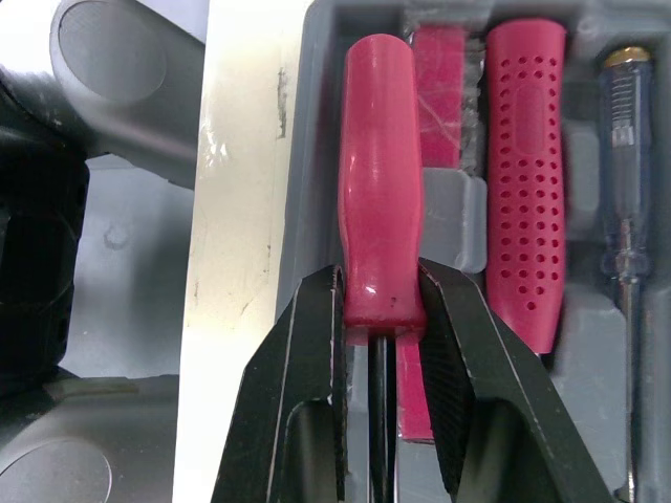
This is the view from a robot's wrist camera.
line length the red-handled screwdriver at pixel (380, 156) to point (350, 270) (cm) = 2.7
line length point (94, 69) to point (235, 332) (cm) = 18.1
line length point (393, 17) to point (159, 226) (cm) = 71.2
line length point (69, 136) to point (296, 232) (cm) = 23.5
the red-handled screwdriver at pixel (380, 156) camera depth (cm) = 9.1
